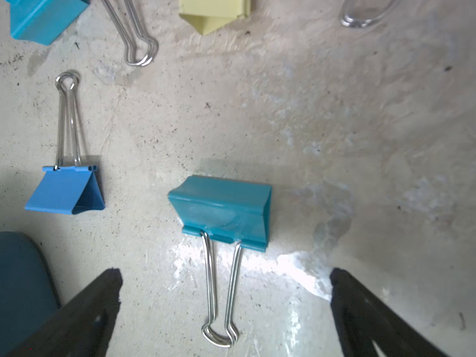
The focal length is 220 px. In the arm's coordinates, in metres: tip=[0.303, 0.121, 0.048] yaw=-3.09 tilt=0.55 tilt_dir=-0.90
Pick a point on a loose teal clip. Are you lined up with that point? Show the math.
Loose teal clip: at (220, 207)
Spot straight below the gripper: (247, 250)
Offset right in the picture ≈ -0.008 m
Offset up in the picture ≈ 0.028 m
Picture right, in the arm's axes = (cos(yaw), sin(yaw)) = (cos(-3.09), sin(-3.09)) = (-0.999, -0.052)
Picture up, in the arm's axes = (-sin(yaw), cos(yaw)) = (0.052, -0.999)
Move = offset right × picture right + offset up × picture up = -0.008 × (-0.999, -0.052) + 0.028 × (0.052, -0.999) = (0.009, -0.028) m
Goal = tip + move = (0.303, 0.121) + (0.009, -0.028) = (0.312, 0.093) m
Length of the move = √(0.009² + (-0.028)²) = 0.029 m
Lined up (within 0.02 m)? 0.029 ≥ 0.02, so no
